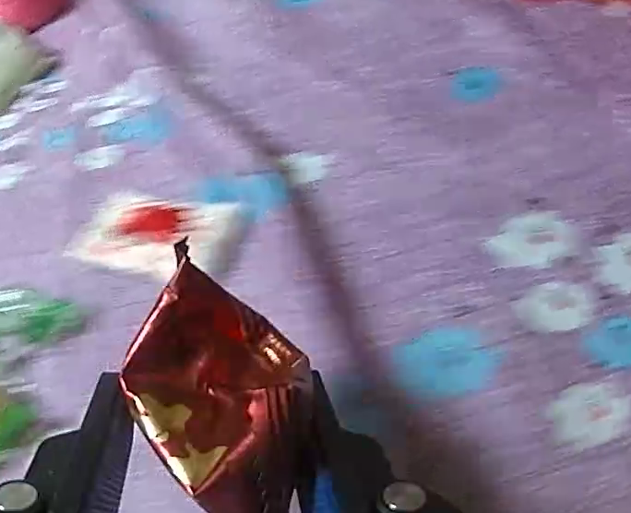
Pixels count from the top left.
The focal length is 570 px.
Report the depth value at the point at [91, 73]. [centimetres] The depth is 35.4 centimetres.
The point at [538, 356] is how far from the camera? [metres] It's roughly 0.154 metres from the lens.
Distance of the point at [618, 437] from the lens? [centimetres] 13.2 centimetres from the camera.
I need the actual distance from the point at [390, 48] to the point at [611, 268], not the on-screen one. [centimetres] I'd say 15.4 centimetres.
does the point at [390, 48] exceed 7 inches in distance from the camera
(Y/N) Y.
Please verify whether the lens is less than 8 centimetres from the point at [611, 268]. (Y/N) N.
